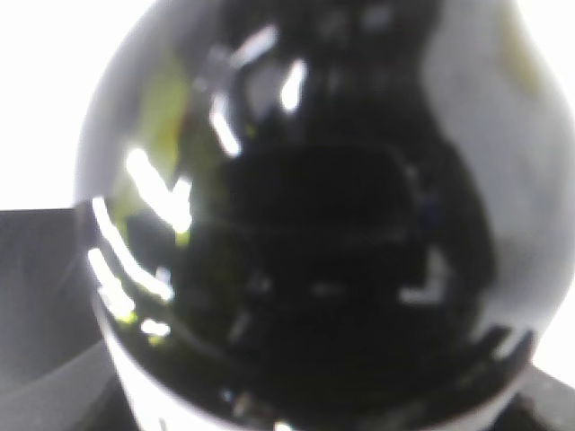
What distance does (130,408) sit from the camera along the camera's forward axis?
7.6cm

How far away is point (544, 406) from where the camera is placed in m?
0.067
